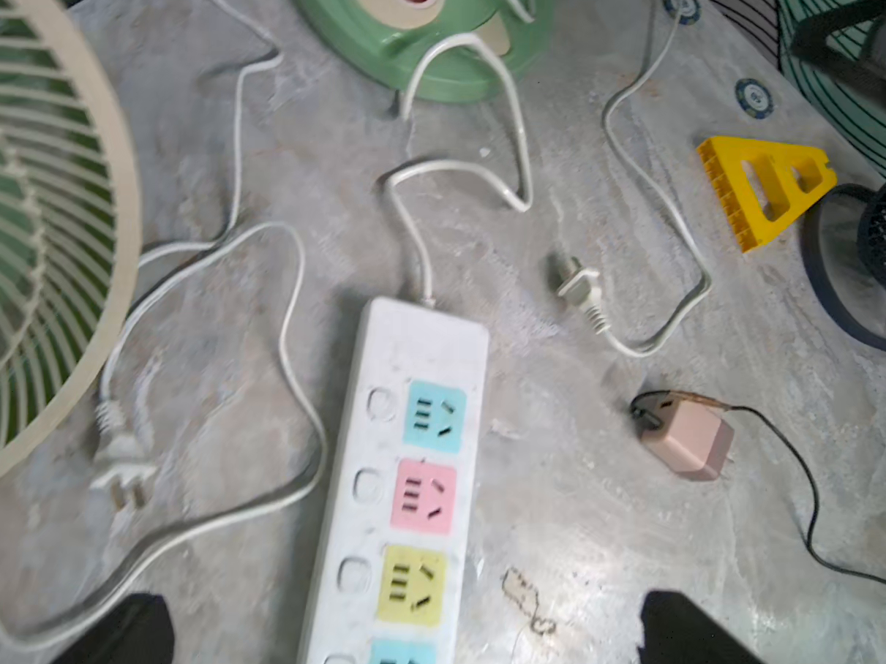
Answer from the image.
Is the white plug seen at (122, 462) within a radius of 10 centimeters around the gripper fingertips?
No
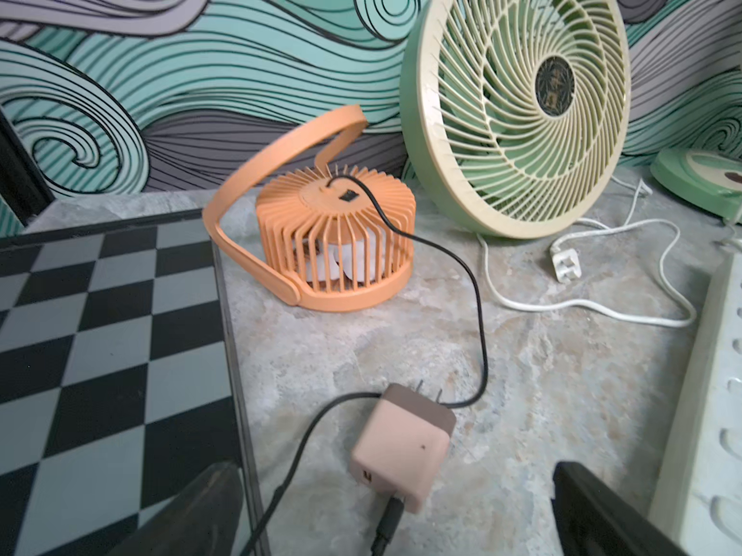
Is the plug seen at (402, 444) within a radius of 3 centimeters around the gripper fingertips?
No
